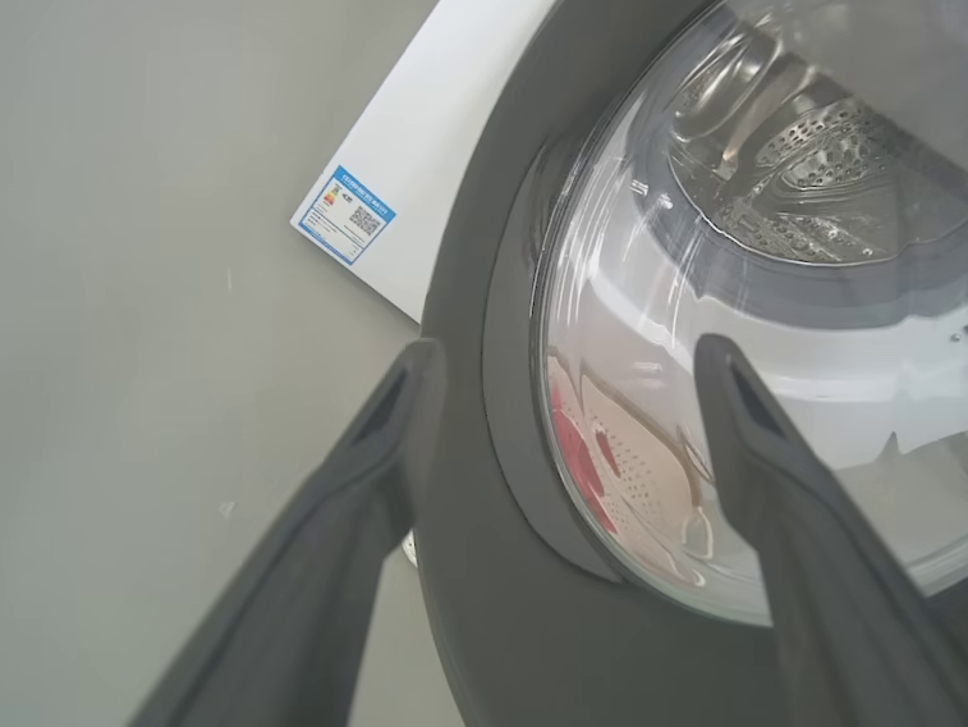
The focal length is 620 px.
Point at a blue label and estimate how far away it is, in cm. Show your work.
Position in the image: (345, 215)
Edge pixels: (317, 195), (372, 241)
Span in pixels = √((372 - 317)² + (241 - 195)²) = 72 px
Real span ≈ 6.8 cm
Depth = focal length · real span / span in pixels = 620 · 6.8 / 72 = 58.6 cm
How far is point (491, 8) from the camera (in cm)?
44.1
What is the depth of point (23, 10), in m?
0.562
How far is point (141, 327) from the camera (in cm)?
54.1
